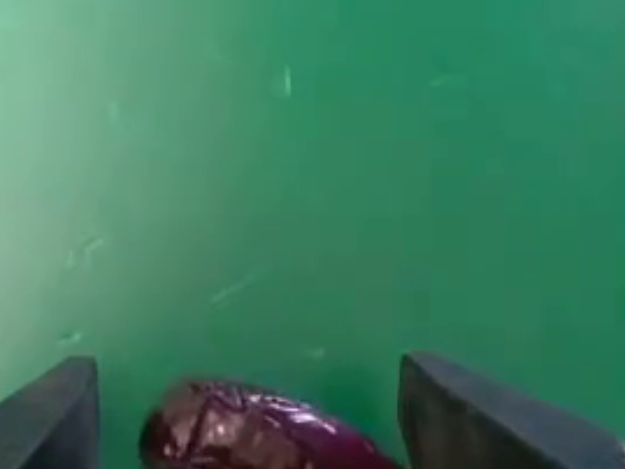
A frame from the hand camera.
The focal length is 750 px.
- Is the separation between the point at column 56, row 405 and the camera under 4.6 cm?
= no
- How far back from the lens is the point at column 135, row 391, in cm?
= 11.9
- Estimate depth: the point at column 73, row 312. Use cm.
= 11.8
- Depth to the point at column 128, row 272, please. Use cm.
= 12.3
